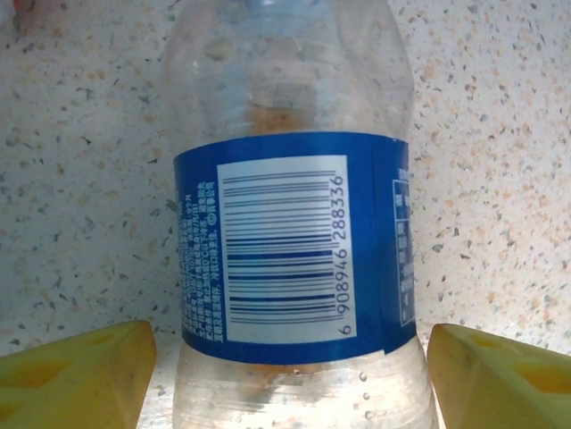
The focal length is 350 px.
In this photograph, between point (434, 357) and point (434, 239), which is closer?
point (434, 357)

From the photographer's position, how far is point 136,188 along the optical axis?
11.3 centimetres

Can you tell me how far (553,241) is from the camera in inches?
5.43

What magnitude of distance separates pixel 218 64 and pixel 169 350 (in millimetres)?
97

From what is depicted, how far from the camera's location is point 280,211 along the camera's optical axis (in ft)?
0.214

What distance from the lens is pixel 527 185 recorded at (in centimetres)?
13.7

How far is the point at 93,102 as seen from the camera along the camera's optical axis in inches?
4.39

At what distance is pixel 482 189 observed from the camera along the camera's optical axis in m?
0.133

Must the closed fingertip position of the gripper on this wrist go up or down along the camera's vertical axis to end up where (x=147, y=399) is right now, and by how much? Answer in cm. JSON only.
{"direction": "down", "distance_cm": 2.6}

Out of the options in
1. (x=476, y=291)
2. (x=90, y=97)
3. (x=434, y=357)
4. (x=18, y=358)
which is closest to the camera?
(x=18, y=358)

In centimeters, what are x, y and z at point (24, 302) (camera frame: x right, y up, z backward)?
(-8.1, -2.8, -10.7)

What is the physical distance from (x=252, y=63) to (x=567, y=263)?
146 millimetres

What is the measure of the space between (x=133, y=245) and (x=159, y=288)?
0.64 inches

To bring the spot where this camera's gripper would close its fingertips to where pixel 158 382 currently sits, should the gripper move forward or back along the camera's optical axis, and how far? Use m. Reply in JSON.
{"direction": "forward", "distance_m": 0.020}

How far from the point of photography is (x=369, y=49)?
127mm

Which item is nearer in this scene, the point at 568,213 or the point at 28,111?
the point at 28,111

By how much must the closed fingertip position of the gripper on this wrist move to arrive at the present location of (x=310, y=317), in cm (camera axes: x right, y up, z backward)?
(0.3, 1.4, 2.7)

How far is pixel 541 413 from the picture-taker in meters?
0.054

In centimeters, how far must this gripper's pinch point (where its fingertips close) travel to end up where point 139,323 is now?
3.9

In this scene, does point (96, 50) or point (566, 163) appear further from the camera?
point (566, 163)

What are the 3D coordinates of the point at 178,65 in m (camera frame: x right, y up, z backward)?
(-0.036, 0.050, -0.116)

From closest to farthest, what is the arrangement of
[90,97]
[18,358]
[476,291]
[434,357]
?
[18,358] → [434,357] → [90,97] → [476,291]

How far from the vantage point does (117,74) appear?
4.44 inches

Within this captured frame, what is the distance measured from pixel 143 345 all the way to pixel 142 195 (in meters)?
0.048

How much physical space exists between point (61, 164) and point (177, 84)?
4.5cm

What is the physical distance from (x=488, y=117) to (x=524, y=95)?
0.062 feet

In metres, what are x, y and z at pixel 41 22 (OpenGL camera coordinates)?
(-0.078, 0.061, -0.109)
